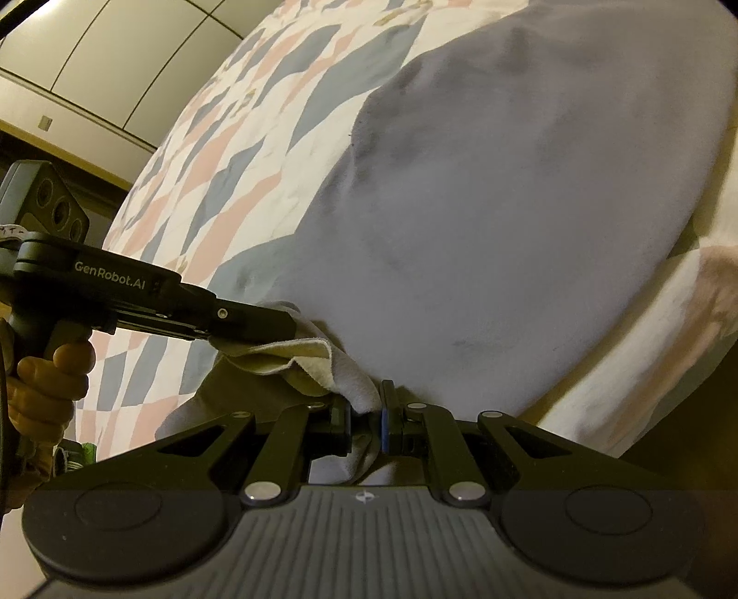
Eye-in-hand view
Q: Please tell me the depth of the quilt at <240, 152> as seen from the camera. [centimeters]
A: ~46.3 cm
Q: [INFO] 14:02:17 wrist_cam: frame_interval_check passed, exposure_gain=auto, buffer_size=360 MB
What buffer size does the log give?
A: 360 MB
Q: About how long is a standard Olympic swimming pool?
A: A standard Olympic swimming pool is 50 metres long.
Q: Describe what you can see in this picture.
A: A grey cloth lies over a diamond-patterned cover while a black gripper at the bottom and another one held by a hand at the left take hold of its end.
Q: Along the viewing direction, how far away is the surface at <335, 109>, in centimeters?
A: ~30.7 cm
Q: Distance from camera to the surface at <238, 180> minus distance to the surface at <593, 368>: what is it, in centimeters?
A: ~30.5 cm
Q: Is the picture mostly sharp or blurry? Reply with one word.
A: Sharp
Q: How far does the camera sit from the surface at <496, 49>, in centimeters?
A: ~17.1 cm
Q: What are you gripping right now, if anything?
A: I am gripping the edge of a piece of grey fabric.
